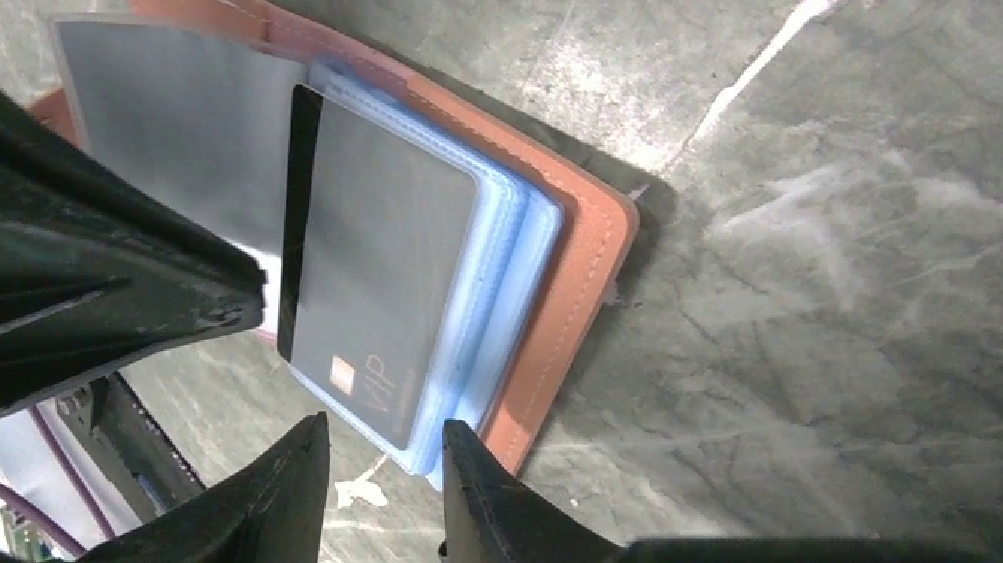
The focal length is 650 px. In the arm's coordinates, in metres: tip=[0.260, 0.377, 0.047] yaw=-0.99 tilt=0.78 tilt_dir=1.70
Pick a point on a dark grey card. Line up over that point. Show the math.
Dark grey card: pixel (375, 232)
Where the gripper would land: (438, 391)
Gap right in the image ≈ -0.019 m
Gap up in the image ≈ 0.038 m
Image right, in the arm's axes = (cos(yaw), sin(yaw)) = (cos(-0.99), sin(-0.99)) = (0.549, -0.836)
Image up, in the arm's axes = (-sin(yaw), cos(yaw)) = (0.836, 0.549)
Move = gap right × image right + gap up × image up = -0.019 × (0.549, -0.836) + 0.038 × (0.836, 0.549) = (0.021, 0.037) m
New position = tip + move = (0.260, 0.377) + (0.021, 0.037) = (0.281, 0.414) m
Distance to move = √(0.021² + 0.037²) = 0.043 m
Lined up already (within 0.02 m)? 0.043 ≥ 0.02, so no
